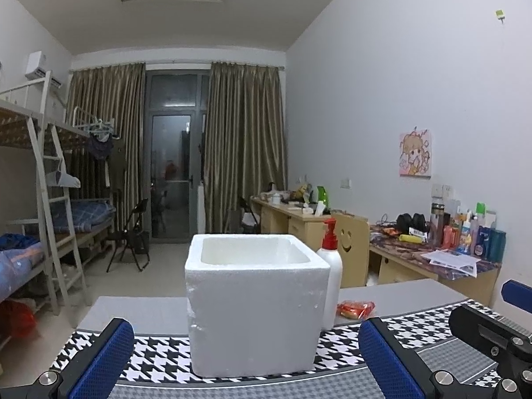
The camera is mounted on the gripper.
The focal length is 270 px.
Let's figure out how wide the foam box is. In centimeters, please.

approximately 16.6 cm

